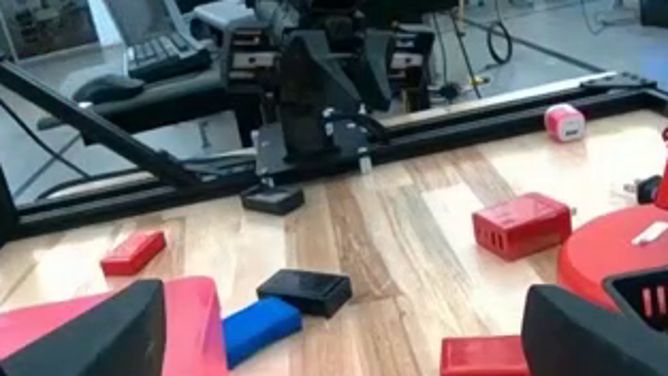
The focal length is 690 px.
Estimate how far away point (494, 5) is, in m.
6.26
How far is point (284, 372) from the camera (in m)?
0.43
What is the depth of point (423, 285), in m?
0.50
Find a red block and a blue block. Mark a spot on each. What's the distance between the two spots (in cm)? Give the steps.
Red block: pixel (521, 225), depth ≈ 49.9 cm
Blue block: pixel (265, 321), depth ≈ 46.7 cm
Difference across the image ≈ 19.5 cm
Depth difference = 49.9 − 46.7 = 3.2 cm
Distance = √(difference across the image² + depth difference²) = √(19.5² + 3.2²) = 19.8 cm
